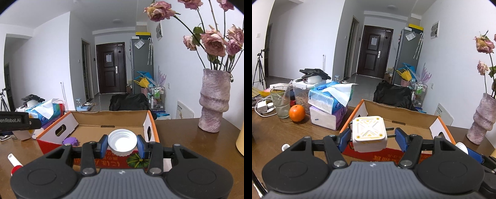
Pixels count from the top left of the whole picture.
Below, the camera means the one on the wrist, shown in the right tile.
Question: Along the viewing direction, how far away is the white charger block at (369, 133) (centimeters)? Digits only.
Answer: 12.8

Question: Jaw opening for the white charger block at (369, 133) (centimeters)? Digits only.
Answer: 4.1

